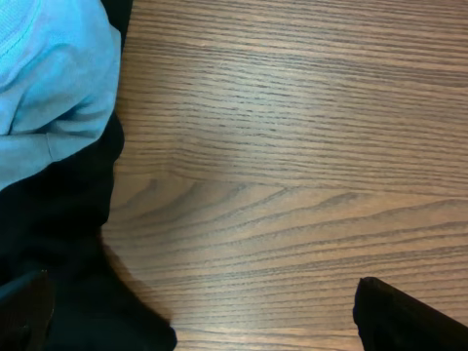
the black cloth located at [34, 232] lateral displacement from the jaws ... Left 11 cm
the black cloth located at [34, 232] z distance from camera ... 20 cm
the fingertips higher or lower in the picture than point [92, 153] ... Lower
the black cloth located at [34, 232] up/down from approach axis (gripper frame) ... Down 5 cm
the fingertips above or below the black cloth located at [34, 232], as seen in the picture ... Below
